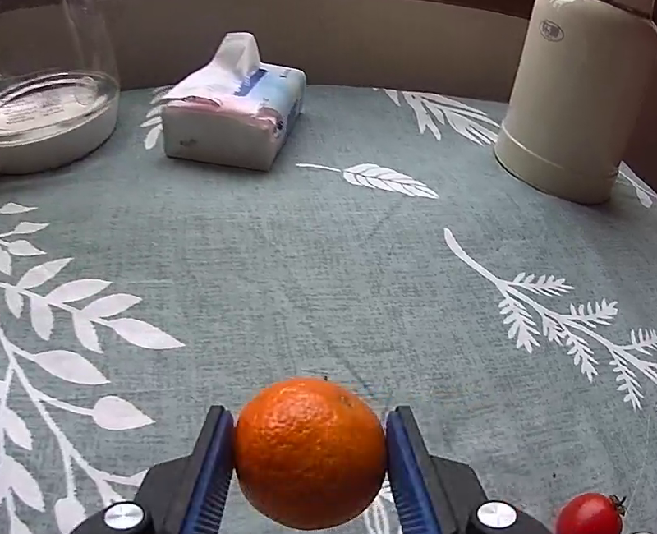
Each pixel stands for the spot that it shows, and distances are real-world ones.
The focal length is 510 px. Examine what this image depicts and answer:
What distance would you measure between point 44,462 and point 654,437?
11.92 inches

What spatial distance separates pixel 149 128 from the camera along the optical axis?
43.2 cm

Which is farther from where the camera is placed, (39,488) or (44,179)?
(44,179)

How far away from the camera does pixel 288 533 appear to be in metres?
0.17

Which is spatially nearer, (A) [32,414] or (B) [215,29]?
(A) [32,414]

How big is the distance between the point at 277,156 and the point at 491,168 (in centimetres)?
19.6

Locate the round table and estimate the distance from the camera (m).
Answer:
[311, 292], 0.282 m

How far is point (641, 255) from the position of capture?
1.169 feet

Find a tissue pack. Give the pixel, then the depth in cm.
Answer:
(233, 109), 36.5 cm

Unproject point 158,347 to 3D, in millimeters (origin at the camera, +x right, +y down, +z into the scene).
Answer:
(-85, 40, 240)

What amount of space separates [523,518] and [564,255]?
30.6 centimetres

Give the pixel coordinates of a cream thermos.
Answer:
[582,69]

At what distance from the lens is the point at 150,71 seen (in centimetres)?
55.8

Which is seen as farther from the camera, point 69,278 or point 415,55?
point 415,55

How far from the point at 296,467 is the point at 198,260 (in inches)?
8.26

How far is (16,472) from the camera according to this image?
0.17m

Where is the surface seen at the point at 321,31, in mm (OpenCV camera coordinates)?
(-6, -290, 575)

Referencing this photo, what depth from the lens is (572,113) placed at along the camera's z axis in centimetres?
38.1

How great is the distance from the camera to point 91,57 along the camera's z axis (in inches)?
14.44

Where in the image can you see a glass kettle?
[24,60]

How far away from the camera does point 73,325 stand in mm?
243
